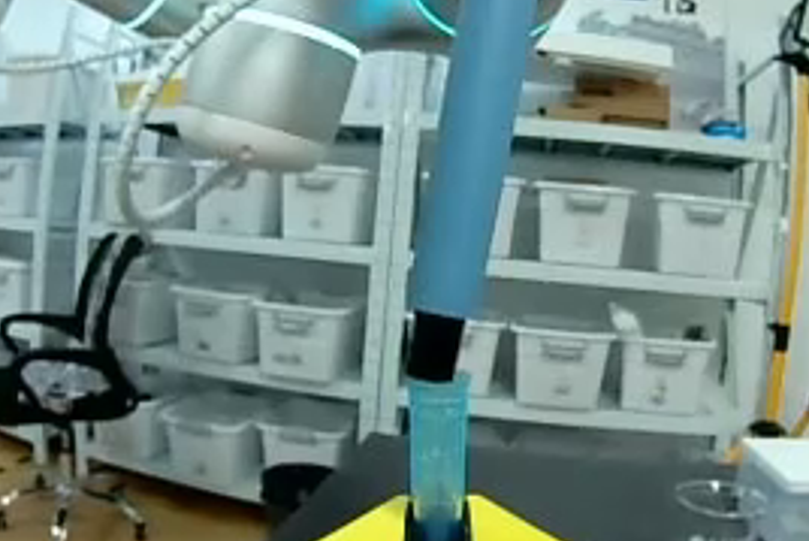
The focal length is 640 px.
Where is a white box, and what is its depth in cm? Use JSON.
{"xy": [587, 216], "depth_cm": 180.3}
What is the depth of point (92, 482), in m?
2.036
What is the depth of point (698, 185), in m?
2.171
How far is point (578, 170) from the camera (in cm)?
223.0
